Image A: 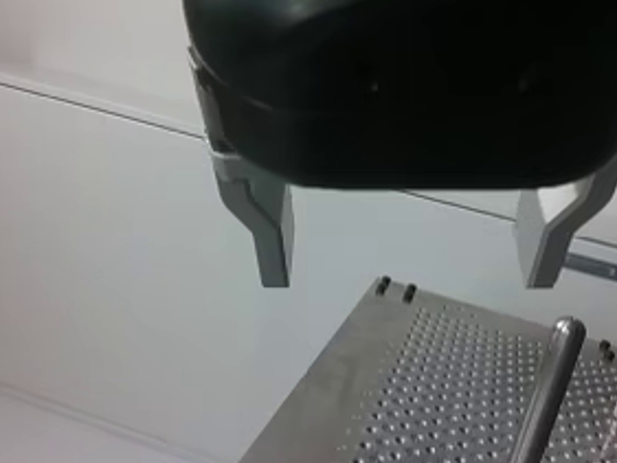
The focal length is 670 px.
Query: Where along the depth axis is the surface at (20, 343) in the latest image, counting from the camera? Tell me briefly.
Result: Around 1.49 meters.
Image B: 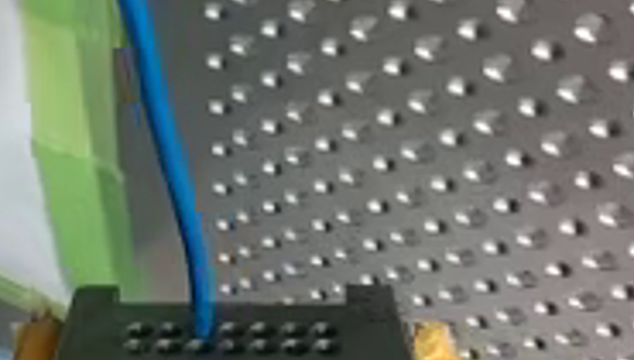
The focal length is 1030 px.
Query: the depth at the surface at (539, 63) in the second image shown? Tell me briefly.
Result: I'd say 0.28 meters.
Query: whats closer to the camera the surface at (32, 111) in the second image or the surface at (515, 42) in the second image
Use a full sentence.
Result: It looks like the surface at (515, 42) in the second image is nearer.
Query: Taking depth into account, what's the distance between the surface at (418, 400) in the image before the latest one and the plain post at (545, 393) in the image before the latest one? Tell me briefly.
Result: About 0.26 meters apart.
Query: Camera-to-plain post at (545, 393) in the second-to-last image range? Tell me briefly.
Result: Depth: 0.24 meters.
